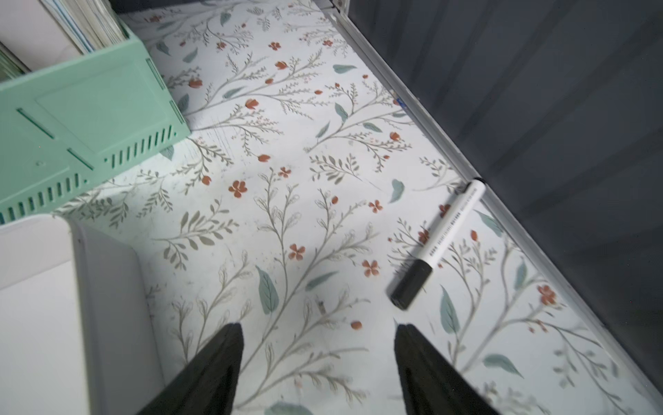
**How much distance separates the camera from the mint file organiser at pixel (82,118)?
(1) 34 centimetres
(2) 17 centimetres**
(2)

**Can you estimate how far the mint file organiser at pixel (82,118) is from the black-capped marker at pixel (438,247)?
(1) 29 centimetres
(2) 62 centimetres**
(1)

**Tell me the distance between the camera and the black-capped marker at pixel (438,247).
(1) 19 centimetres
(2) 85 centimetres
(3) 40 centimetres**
(1)

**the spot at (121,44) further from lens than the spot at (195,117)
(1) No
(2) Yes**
(1)

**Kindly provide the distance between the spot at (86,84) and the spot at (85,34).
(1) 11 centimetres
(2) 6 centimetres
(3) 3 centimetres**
(3)

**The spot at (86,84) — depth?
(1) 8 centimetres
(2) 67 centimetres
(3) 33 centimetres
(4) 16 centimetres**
(4)

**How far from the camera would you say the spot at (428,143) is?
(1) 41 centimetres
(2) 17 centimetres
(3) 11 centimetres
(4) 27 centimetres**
(4)

